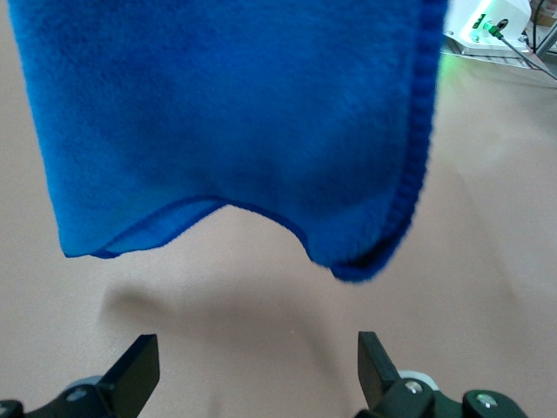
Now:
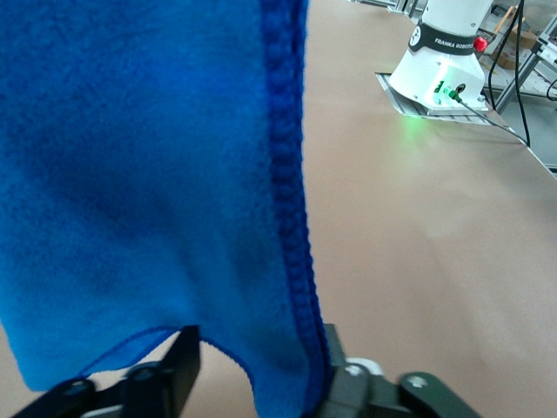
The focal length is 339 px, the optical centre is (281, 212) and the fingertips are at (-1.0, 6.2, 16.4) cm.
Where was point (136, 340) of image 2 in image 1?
[169, 216]
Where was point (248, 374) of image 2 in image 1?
[297, 234]
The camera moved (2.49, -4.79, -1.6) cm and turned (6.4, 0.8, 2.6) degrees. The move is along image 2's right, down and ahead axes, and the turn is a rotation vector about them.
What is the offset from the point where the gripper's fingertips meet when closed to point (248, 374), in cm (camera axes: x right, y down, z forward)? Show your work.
In image 1: (297, 234)
Lens distortion: small
Corrected for the turn = (297, 234) rotated by (-6.4, -0.8, -2.6) degrees = (294, 272)
Parallax in y = 272 - 374 = -102 px
Pixels from centre = 272 - 212 = 60 px
Depth = (focal length * move down - pixels from centre * move ahead) / parallax = (339 * (-4.79) - 60 * (-1.6)) / (-102) = (-1623.81 - (-96)) / (-102) = -1527.81 / (-102) = 15.0 cm
Right of the camera = (x - centre x) * depth / focal length = (248 - 281) * 15.0 / 339 = -1.5 cm
Down from the camera = (y - centre y) * depth / focal length = (374 - 212) * 15.0 / 339 = 7.2 cm
From the fingertips = (right, down, depth) - fingertips = (-1.5, 7.2, 15.0) - (-1.0, 6.2, 16.4) = (-0.5, 1.0, -1.4) cm
If I closed now, would that point be between the fingertips? yes
